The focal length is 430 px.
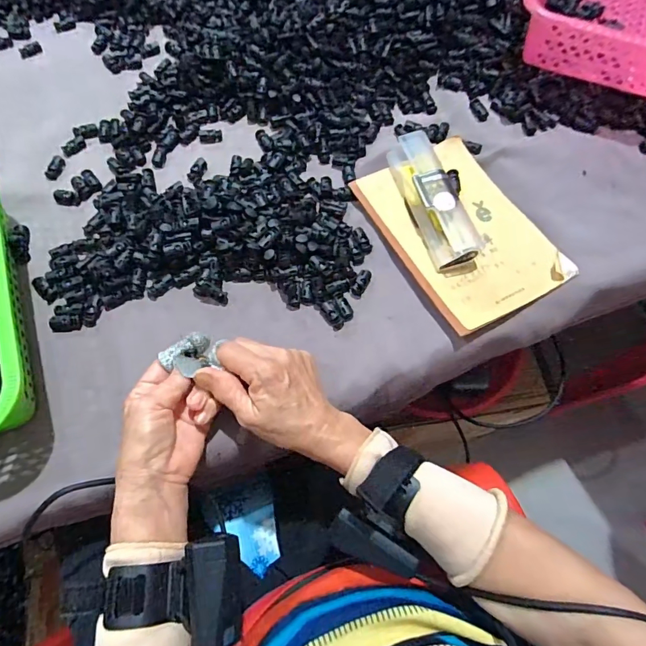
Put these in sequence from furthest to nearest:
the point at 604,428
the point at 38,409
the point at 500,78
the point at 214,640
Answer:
1. the point at 604,428
2. the point at 500,78
3. the point at 38,409
4. the point at 214,640

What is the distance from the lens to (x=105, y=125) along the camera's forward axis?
500 millimetres

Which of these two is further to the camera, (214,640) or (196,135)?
(196,135)

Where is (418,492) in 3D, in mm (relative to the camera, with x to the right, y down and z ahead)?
(69, 123, 314)

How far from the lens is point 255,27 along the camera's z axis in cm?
53.3

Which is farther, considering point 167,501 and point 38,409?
point 38,409

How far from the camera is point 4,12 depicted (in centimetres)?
57.2

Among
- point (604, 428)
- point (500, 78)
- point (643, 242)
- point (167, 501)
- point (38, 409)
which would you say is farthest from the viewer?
point (604, 428)

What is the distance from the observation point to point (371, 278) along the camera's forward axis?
450 millimetres

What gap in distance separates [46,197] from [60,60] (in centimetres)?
22.2

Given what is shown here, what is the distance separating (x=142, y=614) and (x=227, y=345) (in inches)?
7.63

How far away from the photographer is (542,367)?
63.2cm

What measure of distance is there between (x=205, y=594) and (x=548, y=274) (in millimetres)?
412

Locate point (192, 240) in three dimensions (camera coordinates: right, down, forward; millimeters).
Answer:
(-131, -83, 425)

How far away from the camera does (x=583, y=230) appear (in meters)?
0.473

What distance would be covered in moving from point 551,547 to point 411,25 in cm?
58.1

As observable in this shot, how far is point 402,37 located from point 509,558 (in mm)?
576

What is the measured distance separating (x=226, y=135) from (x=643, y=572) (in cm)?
115.6

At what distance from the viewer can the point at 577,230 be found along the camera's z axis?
474 mm

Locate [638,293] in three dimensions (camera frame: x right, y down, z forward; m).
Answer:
(0.327, -0.030, 0.459)

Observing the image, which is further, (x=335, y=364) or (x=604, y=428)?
(x=604, y=428)

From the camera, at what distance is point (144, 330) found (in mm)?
419

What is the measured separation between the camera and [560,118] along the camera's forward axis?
0.520 meters
